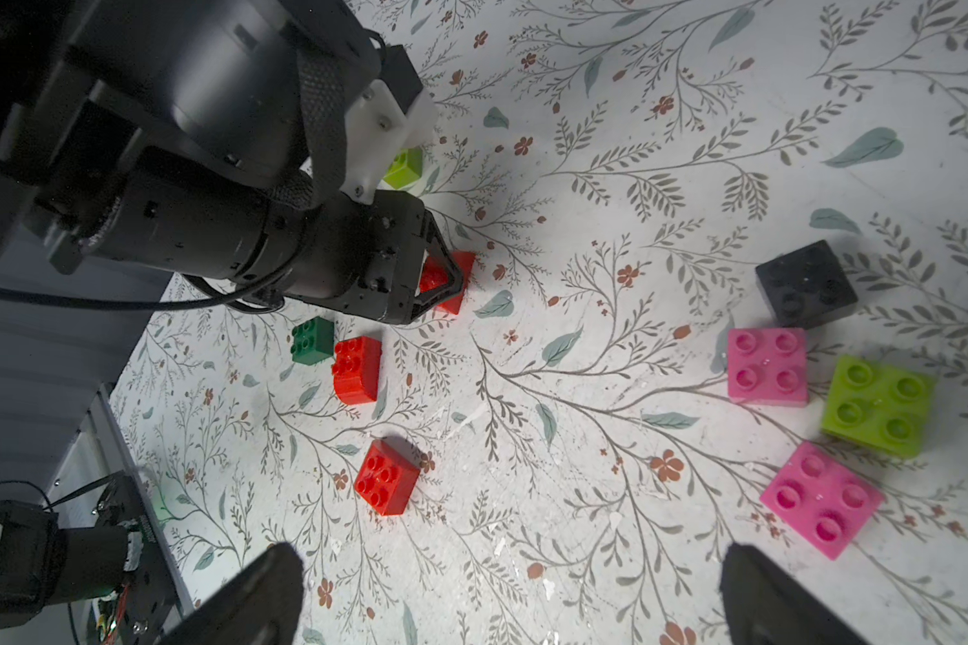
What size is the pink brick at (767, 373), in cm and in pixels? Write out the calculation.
Real size ≈ 3.3 cm
Edge pixels: (766, 328), (768, 404)
Apparent size = √((768 - 766)² + (404 - 328)²) = 76 px
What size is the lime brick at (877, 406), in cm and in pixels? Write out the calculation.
Real size ≈ 3.3 cm
Edge pixels: (867, 447), (889, 365)
Apparent size = √((889 - 867)² + (447 - 365)²) = 85 px
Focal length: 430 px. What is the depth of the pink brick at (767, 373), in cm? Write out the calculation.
Depth = focal length · real size / apparent size = 430 · 3.3 / 76 = 18.7 cm
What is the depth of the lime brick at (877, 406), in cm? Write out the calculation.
Depth = focal length · real size / apparent size = 430 · 3.3 / 85 = 16.7 cm
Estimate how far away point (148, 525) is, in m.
0.466
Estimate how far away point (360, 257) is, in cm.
25.0
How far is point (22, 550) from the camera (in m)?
0.379
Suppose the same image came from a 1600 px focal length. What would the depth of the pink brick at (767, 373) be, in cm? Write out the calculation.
Depth = focal length · real size / apparent size = 1600 · 3.3 / 76 = 69.5 cm
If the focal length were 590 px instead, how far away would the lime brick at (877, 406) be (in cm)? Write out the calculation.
Depth = focal length · real size / apparent size = 590 · 3.3 / 85 = 22.9 cm
